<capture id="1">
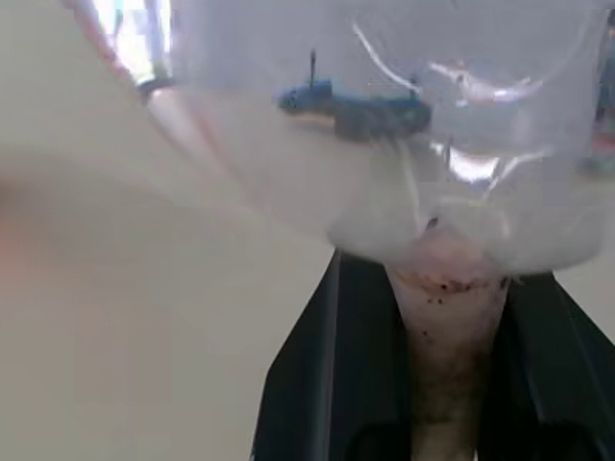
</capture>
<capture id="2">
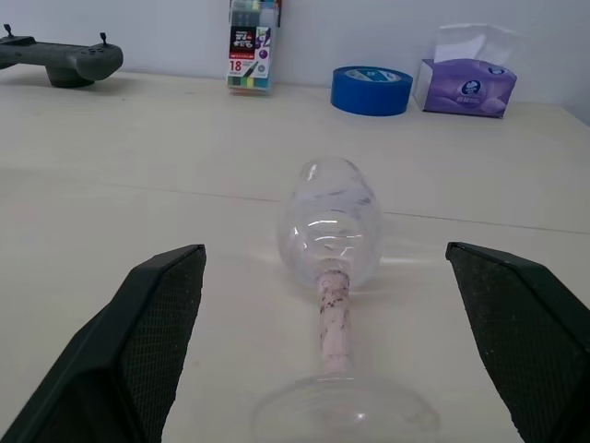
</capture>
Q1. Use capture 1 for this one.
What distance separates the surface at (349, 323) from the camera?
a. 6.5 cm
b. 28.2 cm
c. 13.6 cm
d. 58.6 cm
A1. a.

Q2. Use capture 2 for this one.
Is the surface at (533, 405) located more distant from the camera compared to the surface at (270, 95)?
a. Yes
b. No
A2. b.

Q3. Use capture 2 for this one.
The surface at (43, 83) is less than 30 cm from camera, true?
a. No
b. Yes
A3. a.

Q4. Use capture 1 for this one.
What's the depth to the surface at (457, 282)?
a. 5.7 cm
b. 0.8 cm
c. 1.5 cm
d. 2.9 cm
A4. a.

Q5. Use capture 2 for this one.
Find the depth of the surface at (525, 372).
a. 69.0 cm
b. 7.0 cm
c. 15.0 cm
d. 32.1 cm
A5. b.

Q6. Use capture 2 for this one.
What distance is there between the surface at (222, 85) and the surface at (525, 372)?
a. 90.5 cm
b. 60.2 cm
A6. b.

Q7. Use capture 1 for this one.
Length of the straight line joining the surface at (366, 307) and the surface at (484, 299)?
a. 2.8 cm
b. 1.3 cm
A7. b.

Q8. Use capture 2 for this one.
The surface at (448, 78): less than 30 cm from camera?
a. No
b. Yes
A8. a.

